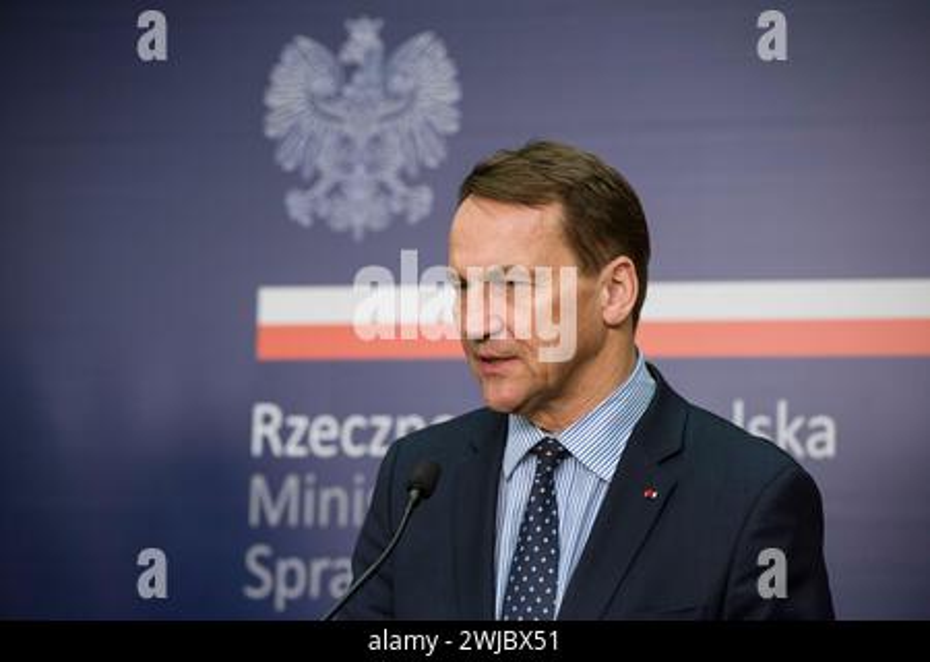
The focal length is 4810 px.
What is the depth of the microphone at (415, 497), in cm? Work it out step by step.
Opposite edges: (432, 462), (332, 619)
Physical size parallel to the image plane ≈ 15.5 cm
Apparent size = √((432 - 332)² + (619 - 462)²) = 186 px
Depth = focal length · physical size / apparent size = 4810 · 15.5 / 186 = 400.8 cm
